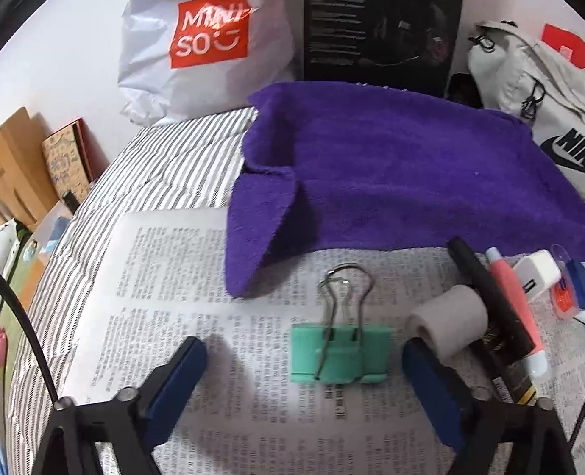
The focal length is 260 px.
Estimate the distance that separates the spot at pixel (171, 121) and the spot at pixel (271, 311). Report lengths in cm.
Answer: It comes to 29.7 cm.
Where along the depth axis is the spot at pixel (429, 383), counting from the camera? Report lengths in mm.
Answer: 71 mm, roughly.
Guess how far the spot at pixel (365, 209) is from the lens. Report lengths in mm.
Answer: The camera is 129 mm from the spot at pixel (365, 209).
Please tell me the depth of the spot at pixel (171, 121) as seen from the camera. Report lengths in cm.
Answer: 29.4 cm or so.
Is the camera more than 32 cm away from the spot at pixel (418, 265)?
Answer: no
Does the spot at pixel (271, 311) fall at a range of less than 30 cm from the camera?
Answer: yes
